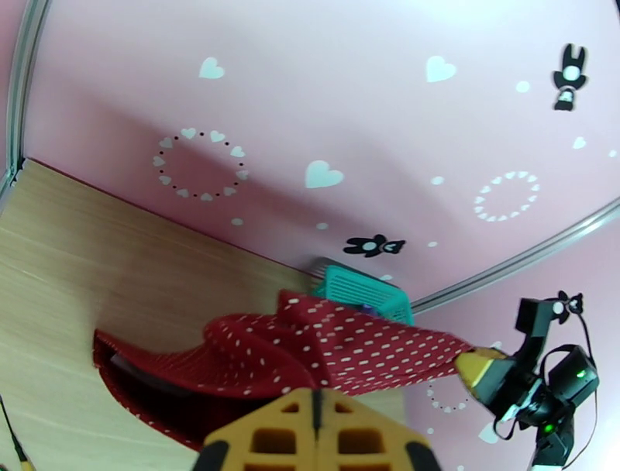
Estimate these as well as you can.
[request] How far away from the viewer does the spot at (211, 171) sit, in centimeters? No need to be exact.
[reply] Approximately 52 centimeters.
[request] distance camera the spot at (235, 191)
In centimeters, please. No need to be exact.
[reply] I'd say 57 centimeters.
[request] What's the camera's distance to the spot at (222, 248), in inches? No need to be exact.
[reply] The camera is 27 inches from the spot at (222, 248).
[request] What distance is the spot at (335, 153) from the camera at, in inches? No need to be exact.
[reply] That's 20 inches.
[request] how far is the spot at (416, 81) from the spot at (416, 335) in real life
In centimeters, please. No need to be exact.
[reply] I'd say 34 centimeters.
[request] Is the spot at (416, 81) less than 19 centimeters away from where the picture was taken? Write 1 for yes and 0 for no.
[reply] 0
